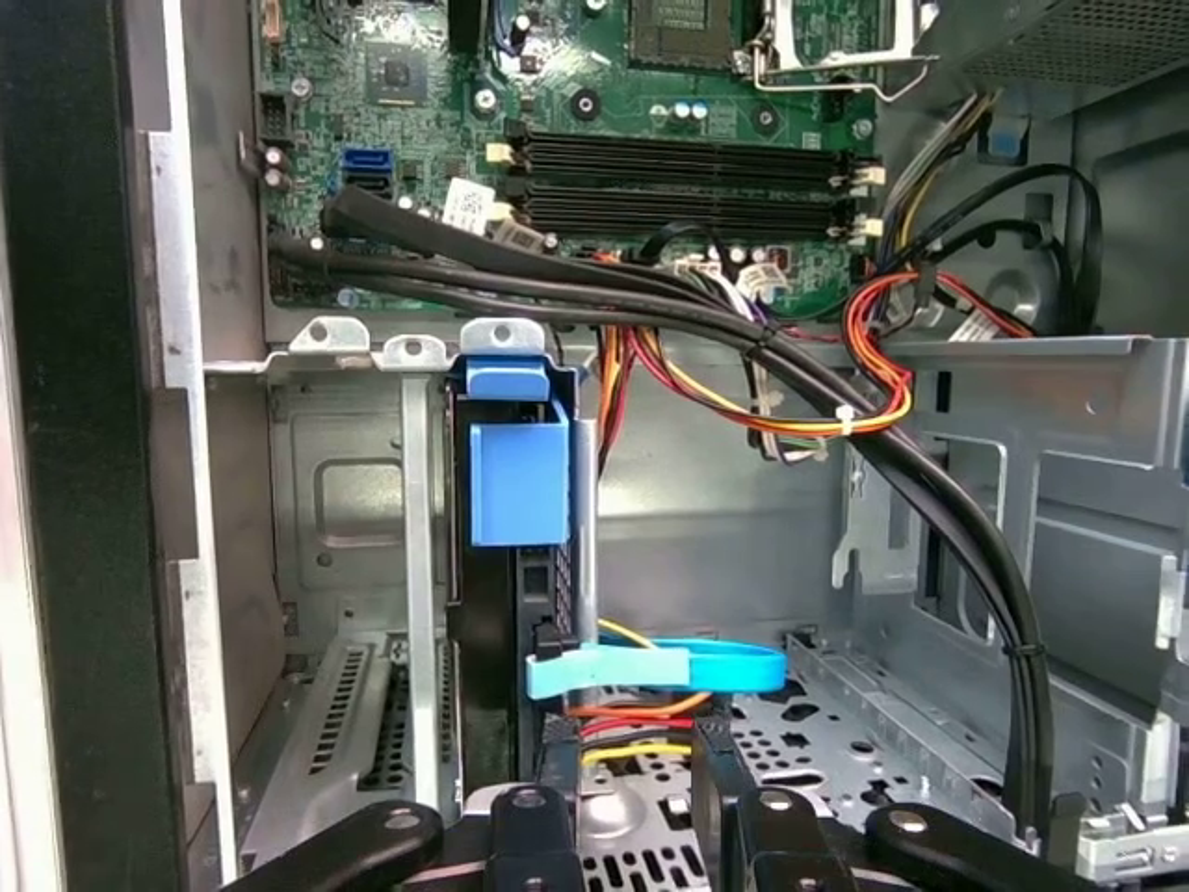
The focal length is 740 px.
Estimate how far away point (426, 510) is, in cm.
15.6
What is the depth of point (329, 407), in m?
0.29
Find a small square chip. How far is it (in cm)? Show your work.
Pixel: (398, 69)
Edge pixels: (366, 74), (426, 74)
Apparent size = 426 - 366 = 60 px
Actual size ≈ 2.2 cm
Distance = focal length * actual size / apparent size = 740 * 2.2 / 60 = 27.1 cm
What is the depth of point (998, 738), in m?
0.24
